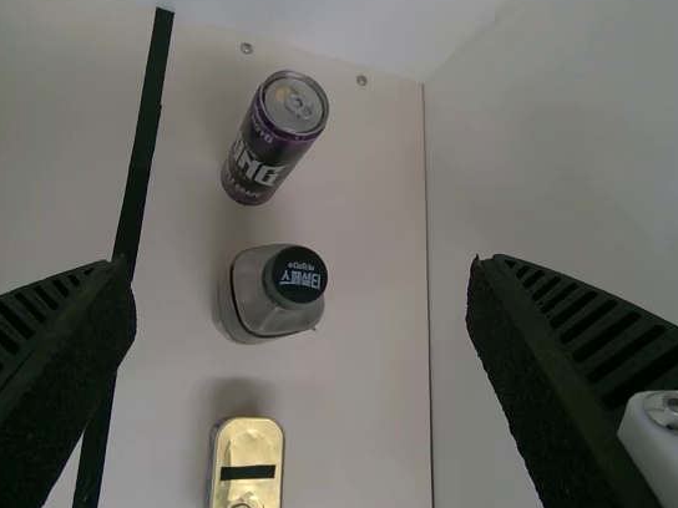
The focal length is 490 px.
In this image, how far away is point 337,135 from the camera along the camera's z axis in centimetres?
54.7

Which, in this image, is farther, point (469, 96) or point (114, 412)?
point (469, 96)

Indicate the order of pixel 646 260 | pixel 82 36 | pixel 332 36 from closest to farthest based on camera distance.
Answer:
1. pixel 646 260
2. pixel 82 36
3. pixel 332 36

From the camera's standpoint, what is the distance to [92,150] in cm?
44.1

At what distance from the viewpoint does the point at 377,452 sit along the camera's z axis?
18.74 inches

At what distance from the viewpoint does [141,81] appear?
475 millimetres

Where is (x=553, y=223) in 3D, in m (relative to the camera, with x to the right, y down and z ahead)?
(0.173, -0.025, 0.393)

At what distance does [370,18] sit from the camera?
513 millimetres

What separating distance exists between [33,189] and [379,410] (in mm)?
375

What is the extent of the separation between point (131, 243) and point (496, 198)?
0.34 meters

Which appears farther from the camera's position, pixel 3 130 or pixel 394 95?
pixel 394 95

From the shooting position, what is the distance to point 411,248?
1.799 feet

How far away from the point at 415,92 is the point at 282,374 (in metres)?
0.38

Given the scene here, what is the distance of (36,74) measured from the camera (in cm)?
43.9

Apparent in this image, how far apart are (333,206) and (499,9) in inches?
10.42

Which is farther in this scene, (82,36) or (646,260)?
(82,36)

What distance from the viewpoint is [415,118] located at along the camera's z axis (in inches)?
23.52

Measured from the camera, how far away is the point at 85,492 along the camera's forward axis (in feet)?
1.24

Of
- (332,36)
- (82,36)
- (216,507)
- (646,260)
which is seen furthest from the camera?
(332,36)

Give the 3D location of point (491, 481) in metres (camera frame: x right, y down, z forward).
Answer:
(0.130, 0.194, 0.422)

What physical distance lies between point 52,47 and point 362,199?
336mm

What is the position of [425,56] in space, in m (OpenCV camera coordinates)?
(0.102, -0.232, 0.568)

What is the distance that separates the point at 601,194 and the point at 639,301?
0.272ft
